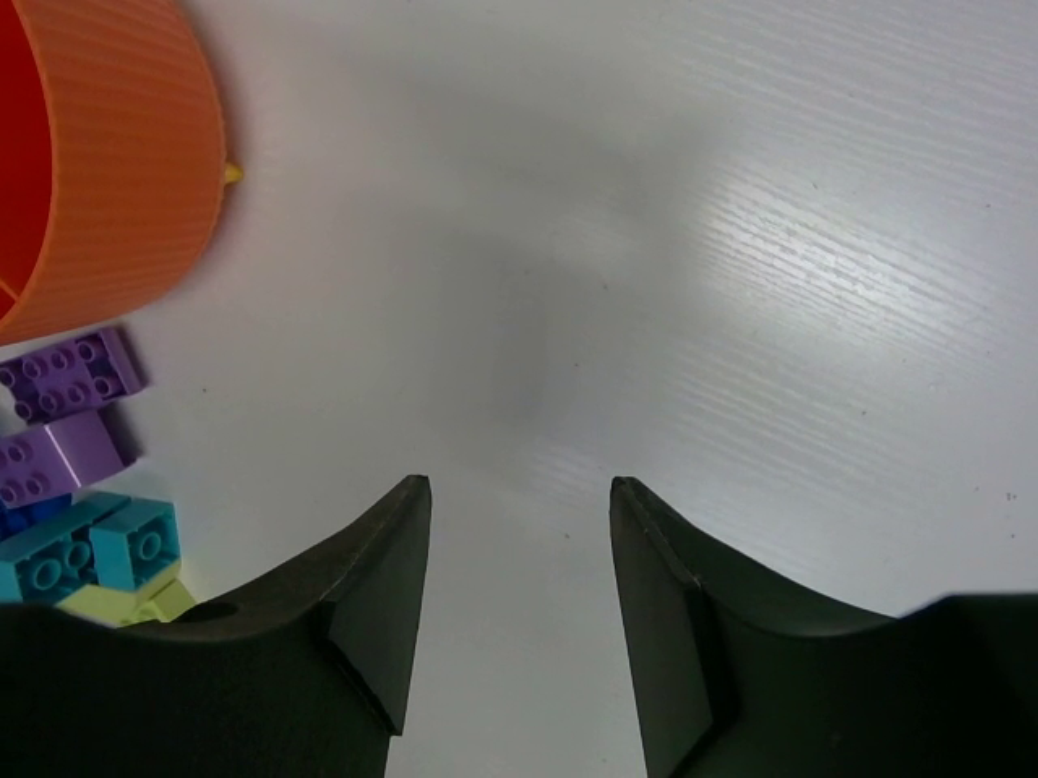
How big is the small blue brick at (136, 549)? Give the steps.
Real size: about 3.9 cm
Opposite edges: (128, 504), (143, 584)
Size in pixels = sqrt((143 - 128)^2 + (584 - 504)^2) = 81 px
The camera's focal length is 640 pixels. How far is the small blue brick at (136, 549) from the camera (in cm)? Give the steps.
Distance = focal length * real size / size in pixels = 640 * 3.9 / 81 = 30.8 cm
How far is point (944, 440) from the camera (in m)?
0.233
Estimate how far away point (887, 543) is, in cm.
24.8
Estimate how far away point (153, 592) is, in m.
0.310
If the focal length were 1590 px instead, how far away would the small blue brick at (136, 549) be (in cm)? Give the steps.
Distance = focal length * real size / size in pixels = 1590 * 3.9 / 81 = 76.6 cm
